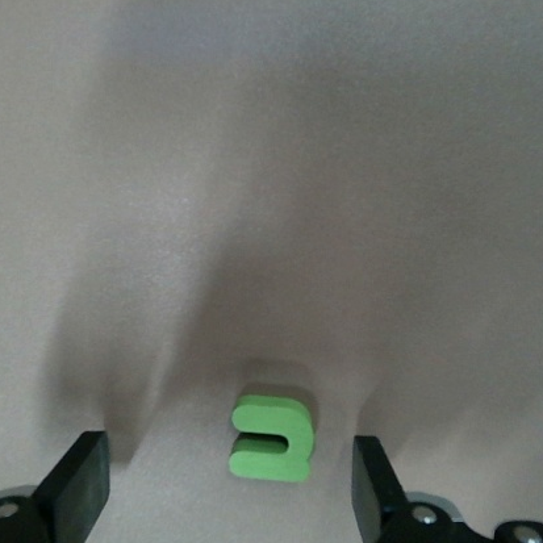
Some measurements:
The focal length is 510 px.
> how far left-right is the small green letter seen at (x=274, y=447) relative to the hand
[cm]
right by 1.4cm
